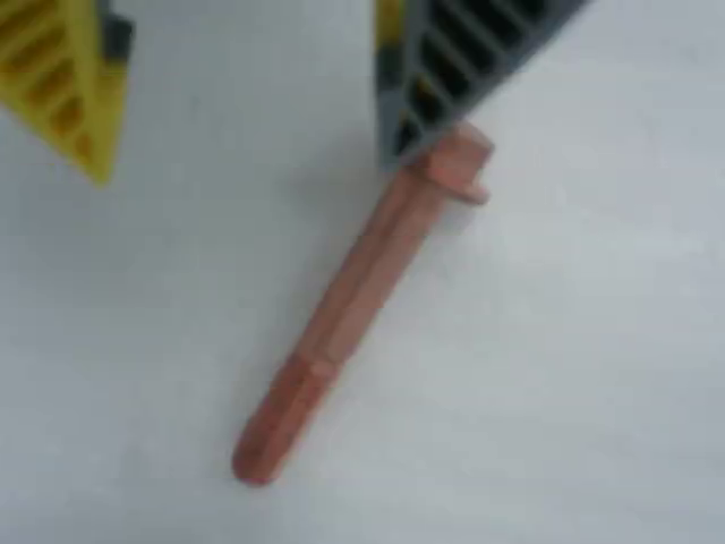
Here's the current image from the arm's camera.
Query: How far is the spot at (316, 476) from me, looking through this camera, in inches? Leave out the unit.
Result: 7.1
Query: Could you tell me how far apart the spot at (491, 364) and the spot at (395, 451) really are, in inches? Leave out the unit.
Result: 1.9
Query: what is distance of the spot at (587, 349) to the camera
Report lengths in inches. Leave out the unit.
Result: 7.6
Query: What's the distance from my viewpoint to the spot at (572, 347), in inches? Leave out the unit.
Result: 7.6
